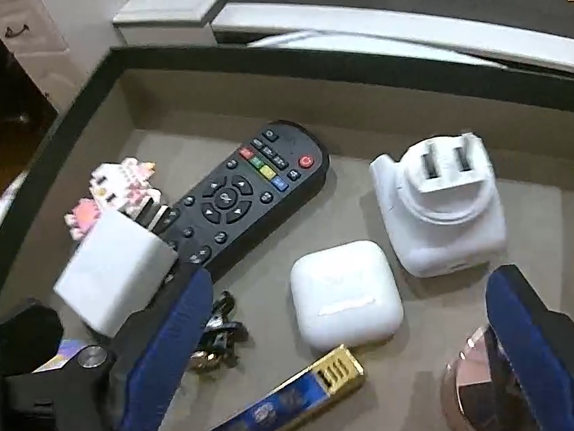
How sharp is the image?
Slightly soft and grainy

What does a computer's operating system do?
It manages the hardware and lets other programs run.

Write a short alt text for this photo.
Remote, plug adapters and small items in a tray

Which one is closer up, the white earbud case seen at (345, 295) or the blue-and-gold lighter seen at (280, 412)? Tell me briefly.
The blue-and-gold lighter.

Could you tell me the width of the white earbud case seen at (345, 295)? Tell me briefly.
About 4.3 cm across.

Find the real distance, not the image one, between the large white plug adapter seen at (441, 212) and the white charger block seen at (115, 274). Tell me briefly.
~13.7 cm

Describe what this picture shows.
A gripper reaches over a dark-rimmed tray holding a black remote, two white plug adapters, a white earbud case, a blue and gold object and a few other small items.

